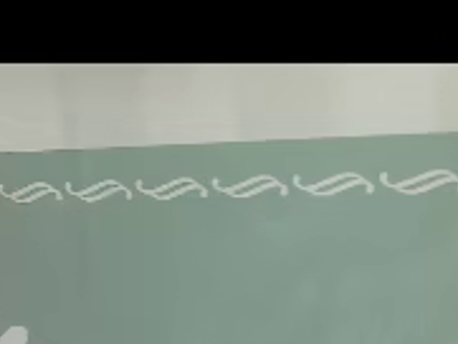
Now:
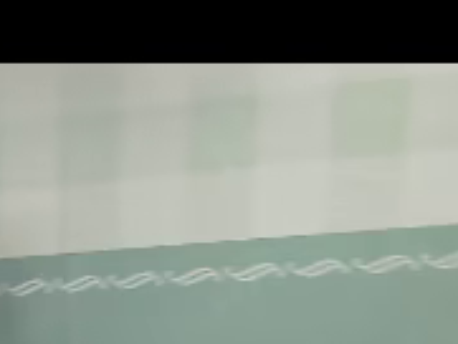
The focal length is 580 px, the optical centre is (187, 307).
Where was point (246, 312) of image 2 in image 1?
[316, 236]
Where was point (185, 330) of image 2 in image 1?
[235, 255]
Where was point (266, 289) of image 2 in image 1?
[346, 207]
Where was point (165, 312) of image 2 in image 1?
[209, 232]
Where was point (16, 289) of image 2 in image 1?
[18, 194]
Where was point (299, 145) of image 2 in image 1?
out of view
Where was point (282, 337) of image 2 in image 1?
[361, 271]
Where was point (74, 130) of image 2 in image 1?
out of view
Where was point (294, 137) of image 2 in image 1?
out of view
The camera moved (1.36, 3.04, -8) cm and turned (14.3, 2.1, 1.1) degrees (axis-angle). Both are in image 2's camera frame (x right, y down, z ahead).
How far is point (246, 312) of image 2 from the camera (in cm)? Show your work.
Match in image 1: (316, 236)
Lens distortion: small
Corrected for the turn = (316, 236) rotated by (-14.3, -2.1, -1.1) degrees = (294, 379)
Shift in y = 379 - 312 = 67 px
Pixels from centre = 379 - 307 = 72 px
Depth = (focal length * move down - pixels from centre * move ahead) / shift = (580 * 3.04 - 72 * (-8)) / 67 = (1763.2 - (-576)) / 67 = 2339.2 / 67 = 34.9 cm
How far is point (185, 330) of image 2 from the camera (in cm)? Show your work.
Match in image 1: (235, 255)
Lens distortion: small
Corrected for the turn = (235, 255) rotated by (-14.3, -2.1, -1.1) degrees = (214, 400)
Shift in y = 400 - 330 = 70 px
Pixels from centre = 400 - 307 = 93 px
Depth = (focal length * move down - pixels from centre * move ahead) / shift = (580 * 3.04 - 93 * (-8)) / 70 = (1763.2 - (-744)) / 70 = 2507.2 / 70 = 35.8 cm
